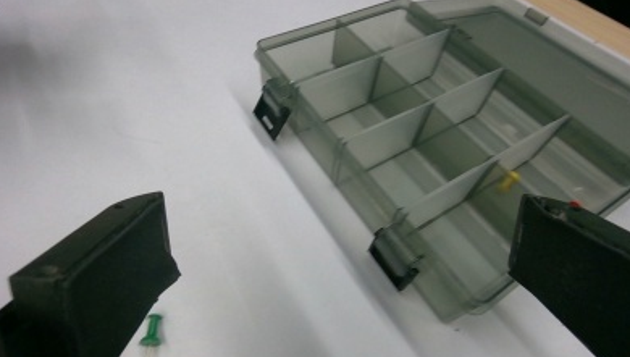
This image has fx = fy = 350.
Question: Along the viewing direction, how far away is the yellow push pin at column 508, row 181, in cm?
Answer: Depth: 18.3 cm.

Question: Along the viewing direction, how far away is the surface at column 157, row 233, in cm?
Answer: Depth: 8.3 cm.

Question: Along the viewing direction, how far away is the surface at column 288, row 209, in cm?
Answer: Depth: 20.4 cm.

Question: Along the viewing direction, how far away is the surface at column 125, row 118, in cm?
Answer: Depth: 23.7 cm.

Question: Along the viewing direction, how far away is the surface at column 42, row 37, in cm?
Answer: Depth: 28.0 cm.

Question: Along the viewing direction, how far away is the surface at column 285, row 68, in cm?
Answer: Depth: 24.8 cm.

